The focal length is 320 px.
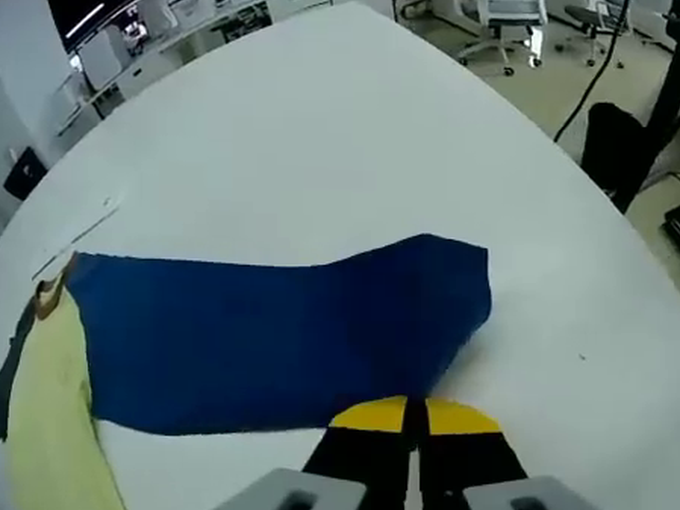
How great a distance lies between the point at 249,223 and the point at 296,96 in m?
0.204

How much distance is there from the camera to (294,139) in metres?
0.298

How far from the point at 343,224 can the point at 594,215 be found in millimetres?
177

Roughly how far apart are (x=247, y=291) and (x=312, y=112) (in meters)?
0.215

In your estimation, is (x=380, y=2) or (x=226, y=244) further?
(x=380, y=2)

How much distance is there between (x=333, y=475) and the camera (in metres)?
0.065

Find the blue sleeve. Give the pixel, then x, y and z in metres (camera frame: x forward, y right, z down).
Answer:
[274,338], at (0.171, -0.037, 0.046)

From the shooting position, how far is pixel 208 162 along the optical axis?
32.5 centimetres

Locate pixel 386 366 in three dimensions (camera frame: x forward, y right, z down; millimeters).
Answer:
(133, 19, 49)

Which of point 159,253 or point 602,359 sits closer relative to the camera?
point 602,359

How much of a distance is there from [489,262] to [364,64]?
1.102 feet

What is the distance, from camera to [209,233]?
25.5 cm

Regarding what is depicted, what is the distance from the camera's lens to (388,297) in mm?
147

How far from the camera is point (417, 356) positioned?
124 millimetres

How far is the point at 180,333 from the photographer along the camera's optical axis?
0.639ft

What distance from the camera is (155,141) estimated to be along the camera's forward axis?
42.8cm

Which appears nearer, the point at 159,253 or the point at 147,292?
the point at 147,292

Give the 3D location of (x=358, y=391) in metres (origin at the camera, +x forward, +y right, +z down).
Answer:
(0.136, 0.006, 0.062)
